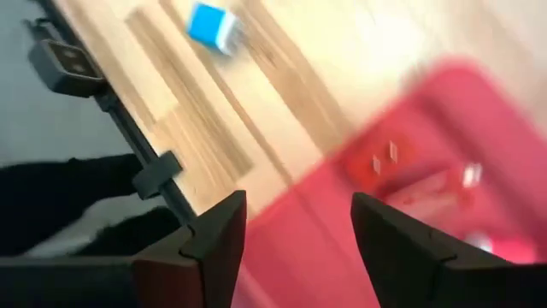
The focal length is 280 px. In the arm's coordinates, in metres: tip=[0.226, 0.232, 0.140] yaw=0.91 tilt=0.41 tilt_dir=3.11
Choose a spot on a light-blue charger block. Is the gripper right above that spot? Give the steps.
Light-blue charger block: pixel (214, 26)
Going straight down, the gripper lands at: (326, 170)
Offset right in the picture ~ -0.097 m
Offset up in the picture ~ 0.128 m
Picture right, in the arm's axes = (cos(yaw), sin(yaw)) = (cos(0.91), sin(0.91)) = (0.614, 0.790)
Picture up, in the arm's axes = (-sin(yaw), cos(yaw)) = (-0.790, 0.614)
Move = offset right * picture right + offset up * picture up = -0.097 * (0.614, 0.790) + 0.128 * (-0.790, 0.614) = (-0.161, 0.002) m
Target = tip + move = (0.226, 0.232) + (-0.161, 0.002) = (0.065, 0.234) m
Distance to move = sqrt((-0.161)**2 + 0.002**2) = 0.161 m
Lined up (within 0.02 m)? 0.161 >= 0.02, so no
